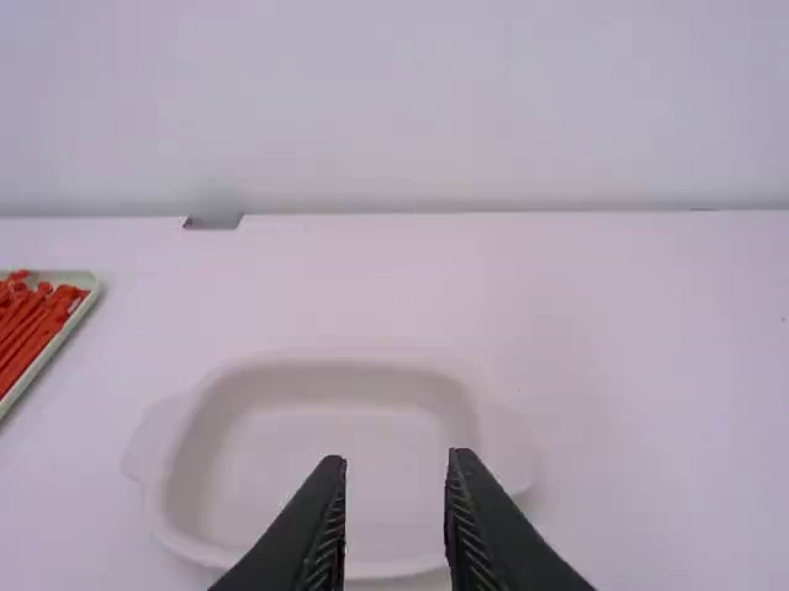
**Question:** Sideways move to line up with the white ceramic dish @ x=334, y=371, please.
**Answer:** 1.8 inches left

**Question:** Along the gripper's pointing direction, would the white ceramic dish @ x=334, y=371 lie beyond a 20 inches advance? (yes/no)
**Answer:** no

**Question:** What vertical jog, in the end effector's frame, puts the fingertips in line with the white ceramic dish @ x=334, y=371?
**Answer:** 4.8 inches down

